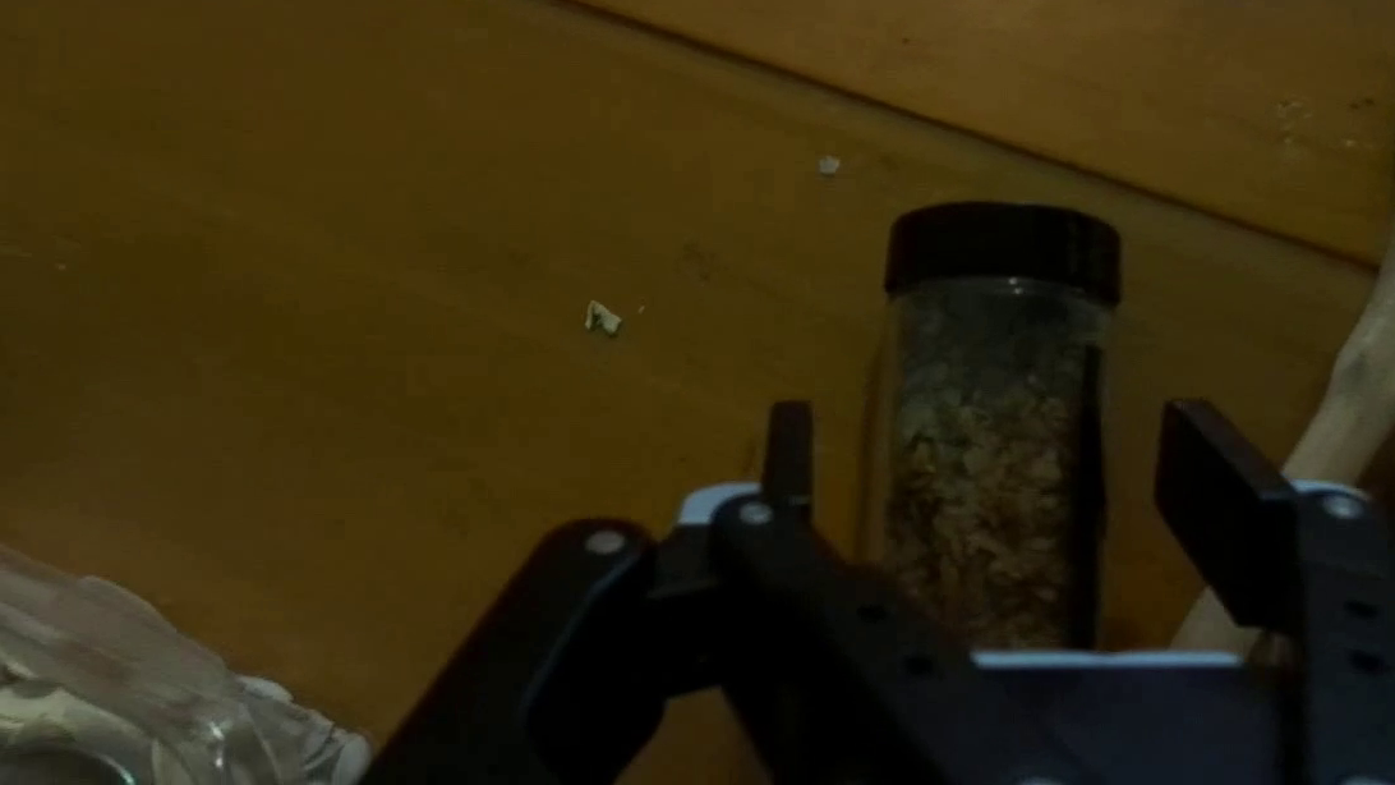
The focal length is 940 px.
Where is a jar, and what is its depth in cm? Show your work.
Pixel: (983, 533)
Edges: (876, 417), (1099, 432)
Span in pixels = sqrt((1099 - 876)^2 + (432 - 417)^2) = 224 px
Physical span ≈ 4.0 cm
Depth = focal length * physical span / span in pixels = 940 * 4.0 / 224 = 16.8 cm
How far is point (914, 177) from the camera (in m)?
0.21
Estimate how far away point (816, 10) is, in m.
0.22
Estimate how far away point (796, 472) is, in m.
0.14
